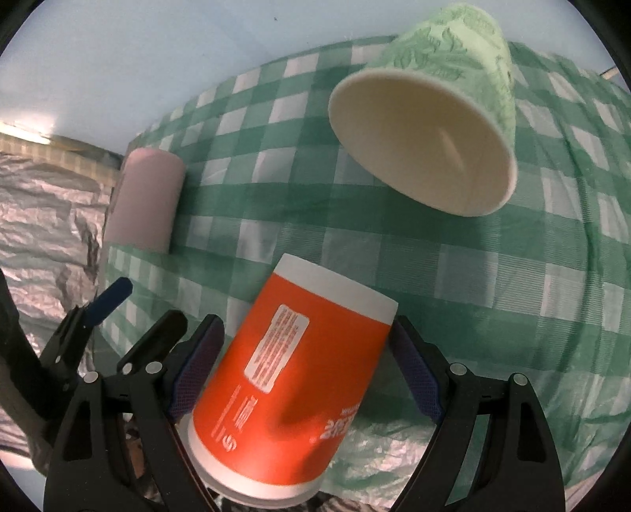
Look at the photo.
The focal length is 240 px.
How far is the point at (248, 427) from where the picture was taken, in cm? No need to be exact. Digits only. 7
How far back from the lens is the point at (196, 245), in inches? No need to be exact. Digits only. 8
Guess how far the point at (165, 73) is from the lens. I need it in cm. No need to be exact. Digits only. 21
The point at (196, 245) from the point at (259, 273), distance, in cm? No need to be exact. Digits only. 8
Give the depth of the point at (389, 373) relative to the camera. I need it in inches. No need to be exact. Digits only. 5
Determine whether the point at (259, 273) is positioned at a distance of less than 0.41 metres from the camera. Yes
